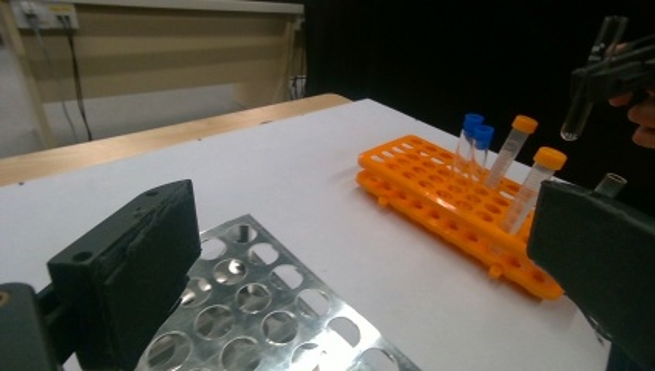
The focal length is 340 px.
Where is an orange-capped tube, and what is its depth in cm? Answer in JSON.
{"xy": [549, 158], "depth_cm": 26.9}
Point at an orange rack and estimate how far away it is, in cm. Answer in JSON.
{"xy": [456, 206], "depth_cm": 33.6}
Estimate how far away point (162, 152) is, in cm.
43.4
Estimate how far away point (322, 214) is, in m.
0.37
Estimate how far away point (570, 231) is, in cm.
8.1
